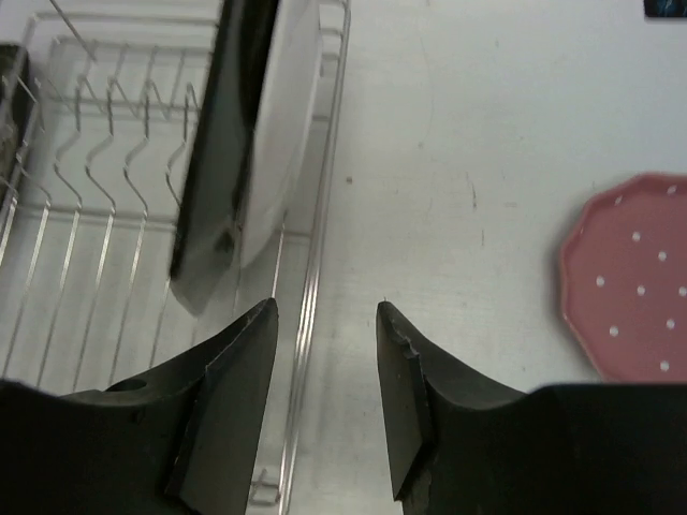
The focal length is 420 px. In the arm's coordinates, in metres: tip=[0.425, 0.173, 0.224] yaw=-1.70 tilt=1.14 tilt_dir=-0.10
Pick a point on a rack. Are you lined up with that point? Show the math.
Rack: at (91, 317)
Going straight down, the gripper lands at: (354, 345)
Gap right in the image ≈ -0.231 m
Gap up in the image ≈ 0.023 m
Image right, in the arm's axes = (cos(yaw), sin(yaw)) = (cos(-1.70), sin(-1.70)) = (-0.129, -0.992)
Image up, in the arm's axes = (-sin(yaw), cos(yaw)) = (0.992, -0.129)
Move = gap right * image right + gap up * image up = -0.231 * (-0.129, -0.992) + 0.023 * (0.992, -0.129) = (0.053, 0.226) m
Target = tip + move = (0.425, 0.173) + (0.053, 0.226) = (0.478, 0.399) m
Length of the move = sqrt(0.053^2 + 0.226^2) = 0.232 m
Lined up (within 0.02 m)? 0.232 >= 0.02, so no
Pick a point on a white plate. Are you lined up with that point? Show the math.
White plate: at (284, 115)
Going straight down, the gripper lands at: (354, 345)
Gap right in the image ≈ -0.025 m
Gap up in the image ≈ 0.098 m
Image right, in the arm's axes = (cos(yaw), sin(yaw)) = (cos(-1.70), sin(-1.70)) = (-0.129, -0.992)
Image up, in the arm's axes = (-sin(yaw), cos(yaw)) = (0.992, -0.129)
Move = gap right * image right + gap up * image up = -0.025 * (-0.129, -0.992) + 0.098 * (0.992, -0.129) = (0.100, 0.012) m
Target = tip + move = (0.425, 0.173) + (0.100, 0.012) = (0.525, 0.185) m
Length of the move = sqrt(0.100^2 + 0.012^2) = 0.101 m
Lined up (within 0.02 m)? 0.101 >= 0.02, so no
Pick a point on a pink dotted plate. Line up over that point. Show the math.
Pink dotted plate: at (624, 254)
Going straight down, the gripper lands at: (354, 345)
Gap right in the image ≈ 0.223 m
Gap up in the image ≈ 0.073 m
Image right, in the arm's axes = (cos(yaw), sin(yaw)) = (cos(-1.70), sin(-1.70)) = (-0.129, -0.992)
Image up, in the arm's axes = (-sin(yaw), cos(yaw)) = (0.992, -0.129)
Move = gap right * image right + gap up * image up = 0.223 * (-0.129, -0.992) + 0.073 * (0.992, -0.129) = (0.044, -0.231) m
Target = tip + move = (0.425, 0.173) + (0.044, -0.231) = (0.469, -0.058) m
Length of the move = sqrt(0.044^2 + (-0.231)^2) = 0.235 m
Lined up before moving (within 0.02 m)? 0.235 >= 0.02, so no
